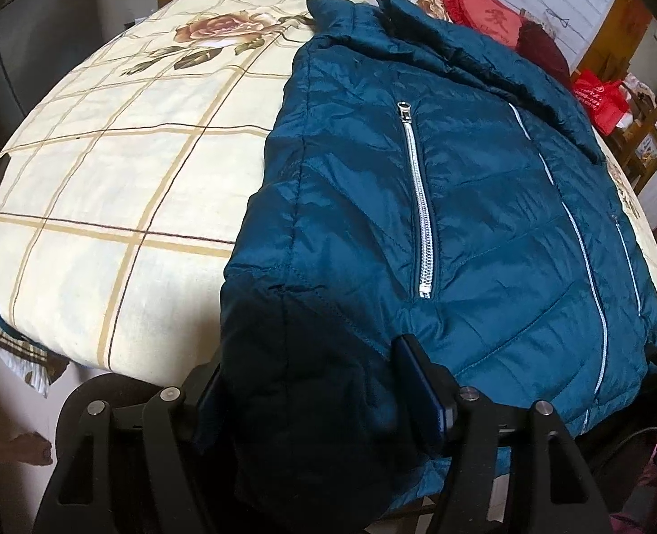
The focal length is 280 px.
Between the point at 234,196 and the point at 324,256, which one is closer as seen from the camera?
the point at 324,256

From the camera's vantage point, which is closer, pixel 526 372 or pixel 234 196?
pixel 526 372

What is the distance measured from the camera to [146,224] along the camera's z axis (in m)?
0.136

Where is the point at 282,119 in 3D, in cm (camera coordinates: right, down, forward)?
(-2.9, -9.4, 15.7)

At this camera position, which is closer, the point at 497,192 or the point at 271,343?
the point at 271,343

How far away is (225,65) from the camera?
0.220m

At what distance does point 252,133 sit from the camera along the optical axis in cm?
17.6

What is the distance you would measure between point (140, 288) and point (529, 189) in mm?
273

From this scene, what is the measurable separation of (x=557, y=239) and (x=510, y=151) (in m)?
0.087

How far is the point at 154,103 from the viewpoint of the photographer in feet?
0.602

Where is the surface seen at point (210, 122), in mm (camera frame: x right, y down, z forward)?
(-89, -110, 177)

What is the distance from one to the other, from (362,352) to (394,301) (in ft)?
0.091

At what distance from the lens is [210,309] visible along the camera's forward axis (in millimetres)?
124

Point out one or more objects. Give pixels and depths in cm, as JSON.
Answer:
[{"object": "pocket zipper", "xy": [419, 208], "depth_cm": 14.3}, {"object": "jacket", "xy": [457, 199], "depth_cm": 15.1}, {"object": "checked bed", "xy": [111, 181], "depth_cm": 14.3}]

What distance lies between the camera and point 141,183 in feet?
0.480

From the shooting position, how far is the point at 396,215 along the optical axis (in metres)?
0.135

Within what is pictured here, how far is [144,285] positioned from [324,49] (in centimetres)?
24.7

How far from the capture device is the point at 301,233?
111 millimetres
